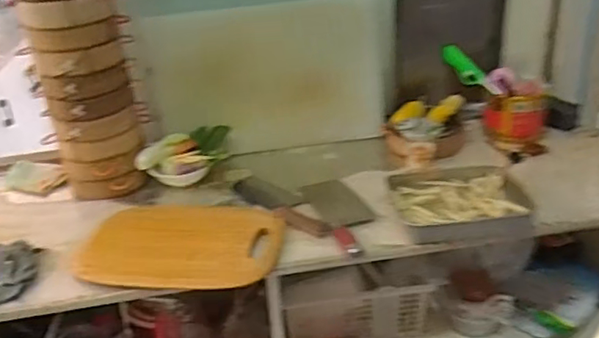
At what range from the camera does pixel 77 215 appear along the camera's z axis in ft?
3.990

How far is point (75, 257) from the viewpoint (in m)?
0.995

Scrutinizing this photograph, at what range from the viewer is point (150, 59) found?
1196mm

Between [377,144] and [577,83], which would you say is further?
[577,83]

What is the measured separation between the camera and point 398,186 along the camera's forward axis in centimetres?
109.6

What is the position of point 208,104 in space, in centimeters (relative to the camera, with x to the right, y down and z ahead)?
(-20.0, -14.2, 126.2)

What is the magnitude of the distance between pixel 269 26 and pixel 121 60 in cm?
31.4

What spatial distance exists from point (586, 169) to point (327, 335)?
72.0 cm

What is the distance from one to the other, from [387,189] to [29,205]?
0.748 metres

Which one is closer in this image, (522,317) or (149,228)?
(149,228)

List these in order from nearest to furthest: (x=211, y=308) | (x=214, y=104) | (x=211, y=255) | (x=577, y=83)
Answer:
(x=211, y=255) < (x=211, y=308) < (x=214, y=104) < (x=577, y=83)

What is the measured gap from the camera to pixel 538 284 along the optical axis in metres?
1.296

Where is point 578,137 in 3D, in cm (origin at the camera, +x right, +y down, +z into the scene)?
(63.9, -7.2, 131.3)

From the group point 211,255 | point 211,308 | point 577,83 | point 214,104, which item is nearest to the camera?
point 211,255

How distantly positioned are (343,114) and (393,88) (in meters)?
0.180

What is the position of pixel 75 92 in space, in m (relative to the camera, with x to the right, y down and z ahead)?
(-0.430, -0.146, 1.100)

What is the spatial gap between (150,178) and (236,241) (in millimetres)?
305

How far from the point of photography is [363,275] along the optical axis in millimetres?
1167

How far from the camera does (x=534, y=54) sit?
1390mm

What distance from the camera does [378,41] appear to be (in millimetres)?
1300

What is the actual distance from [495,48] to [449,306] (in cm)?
63.1

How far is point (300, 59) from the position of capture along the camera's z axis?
1.234 meters
